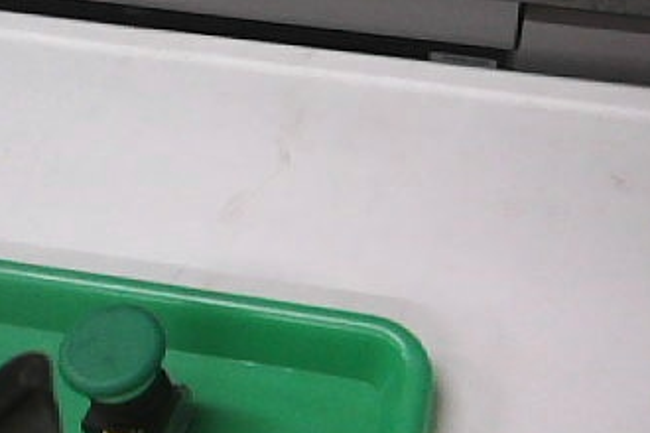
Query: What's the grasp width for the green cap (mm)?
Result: 36
